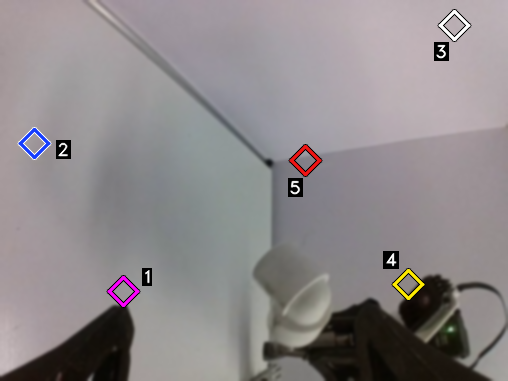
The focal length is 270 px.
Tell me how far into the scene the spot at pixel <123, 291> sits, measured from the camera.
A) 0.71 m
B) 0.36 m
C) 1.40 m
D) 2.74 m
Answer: B
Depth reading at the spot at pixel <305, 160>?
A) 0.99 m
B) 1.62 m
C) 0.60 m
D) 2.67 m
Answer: A
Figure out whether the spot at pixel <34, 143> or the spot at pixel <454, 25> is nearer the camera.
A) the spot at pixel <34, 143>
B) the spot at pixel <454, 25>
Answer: A
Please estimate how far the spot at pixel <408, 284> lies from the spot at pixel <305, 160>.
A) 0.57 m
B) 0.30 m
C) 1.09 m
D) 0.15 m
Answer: A
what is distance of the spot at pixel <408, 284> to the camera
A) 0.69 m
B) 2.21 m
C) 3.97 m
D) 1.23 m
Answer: A
